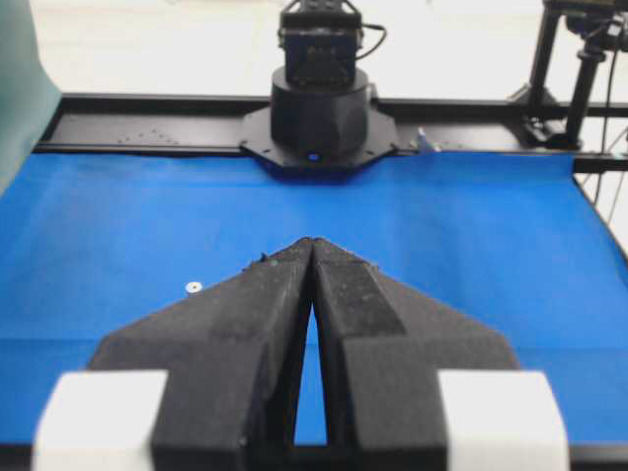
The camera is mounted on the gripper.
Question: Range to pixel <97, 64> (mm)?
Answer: 2801 millimeters

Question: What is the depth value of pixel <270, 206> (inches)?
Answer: 26.4 inches

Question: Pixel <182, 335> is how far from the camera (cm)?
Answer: 6.7 centimeters

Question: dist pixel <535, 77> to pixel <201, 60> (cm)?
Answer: 229.0 centimeters

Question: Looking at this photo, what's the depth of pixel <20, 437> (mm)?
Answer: 420 millimeters

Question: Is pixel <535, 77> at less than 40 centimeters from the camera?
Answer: no

